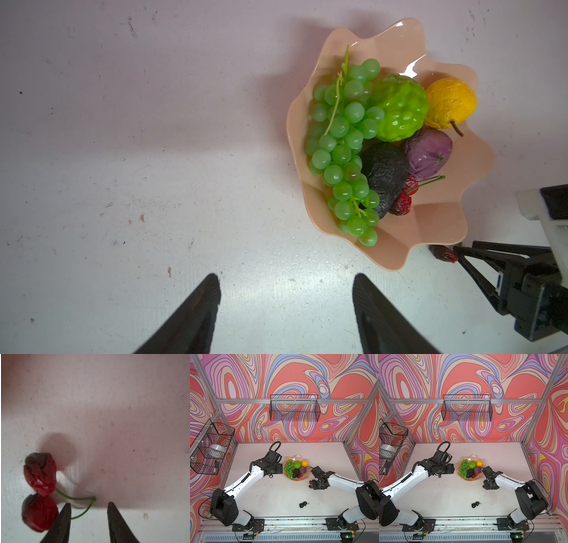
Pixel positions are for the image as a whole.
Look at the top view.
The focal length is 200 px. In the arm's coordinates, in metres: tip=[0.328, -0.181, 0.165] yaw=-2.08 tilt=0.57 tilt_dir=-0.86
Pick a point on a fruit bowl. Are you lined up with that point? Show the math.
Fruit bowl: pixel (436, 220)
Going straight down, the gripper lands at: (255, 227)
Gap right in the image ≈ 0.215 m
Gap up in the image ≈ 0.008 m
Image right, in the arm's axes = (cos(yaw), sin(yaw)) = (cos(-2.08), sin(-2.08)) = (-0.487, -0.873)
Image up, in the arm's axes = (-sin(yaw), cos(yaw)) = (0.873, -0.487)
Move = gap right × image right + gap up × image up = 0.215 × (-0.487, -0.873) + 0.008 × (0.873, -0.487) = (-0.098, -0.192) m
Goal = tip + move = (0.328, -0.181) + (-0.098, -0.192) = (0.230, -0.373) m
Distance to move = √((-0.098)² + (-0.192)²) = 0.216 m
Lined up (within 0.02 m)? 0.216 ≥ 0.02, so no
